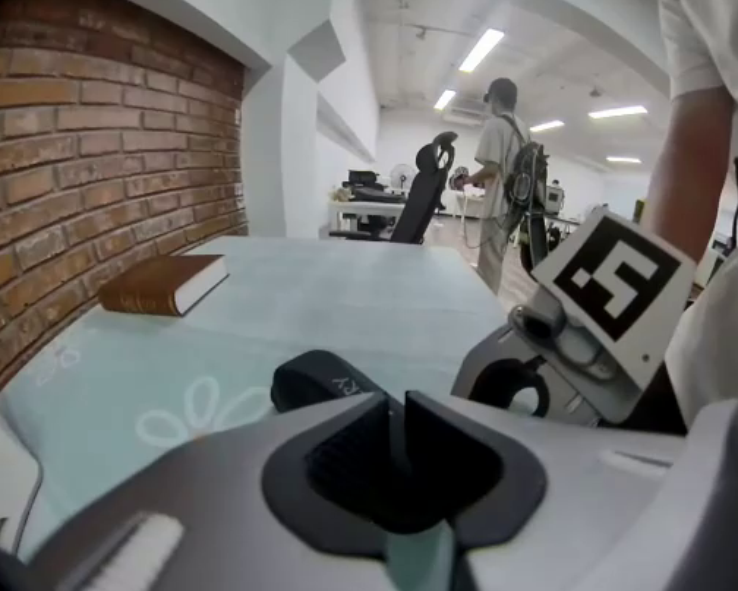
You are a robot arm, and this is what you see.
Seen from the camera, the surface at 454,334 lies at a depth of 28.9 cm.
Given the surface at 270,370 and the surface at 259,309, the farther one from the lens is the surface at 259,309.
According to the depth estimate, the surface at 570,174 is 374.1 cm from the camera.
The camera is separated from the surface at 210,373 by 22.0 cm.
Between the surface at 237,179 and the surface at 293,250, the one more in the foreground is the surface at 293,250.
